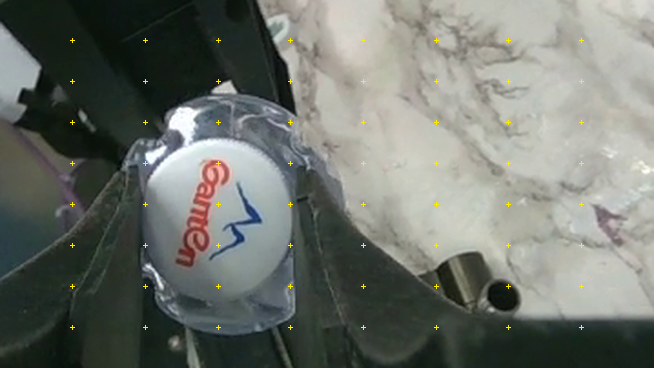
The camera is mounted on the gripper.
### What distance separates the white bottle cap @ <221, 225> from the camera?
about 5.2 inches

